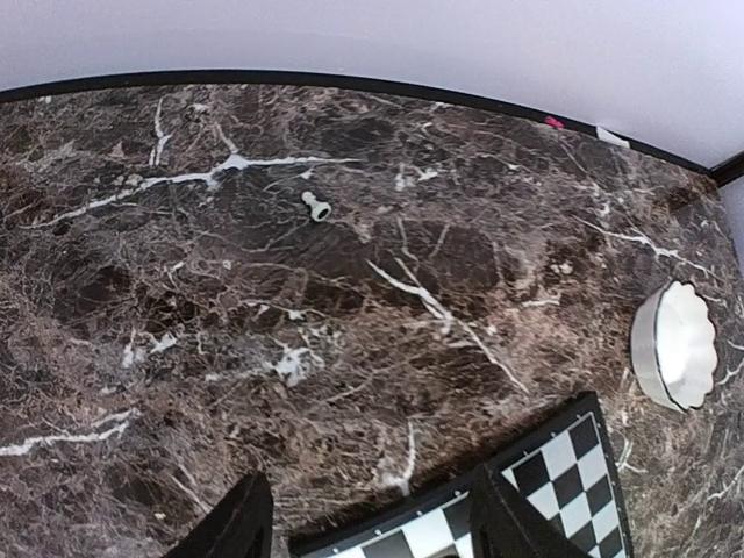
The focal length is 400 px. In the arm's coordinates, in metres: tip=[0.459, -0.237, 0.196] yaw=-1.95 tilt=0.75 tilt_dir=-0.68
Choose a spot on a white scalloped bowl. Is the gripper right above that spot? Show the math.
White scalloped bowl: pixel (672, 336)
Going straight down, the gripper lands at: (302, 433)
Offset right in the picture ≈ 0.401 m
Offset up in the picture ≈ 0.061 m
Picture right, in the arm's axes = (cos(yaw), sin(yaw)) = (cos(-1.95), sin(-1.95)) = (-0.370, -0.929)
Picture up, in the arm's axes = (-sin(yaw), cos(yaw)) = (0.929, -0.370)
Move = offset right * picture right + offset up * picture up = 0.401 * (-0.370, -0.929) + 0.061 * (0.929, -0.370) = (-0.092, -0.395) m
Goal = tip + move = (0.459, -0.237) + (-0.092, -0.395) = (0.367, -0.632) m
Length of the move = sqrt((-0.092)^2 + (-0.395)^2) = 0.406 m
Lined up (within 0.02 m)? 0.406 >= 0.02, so no
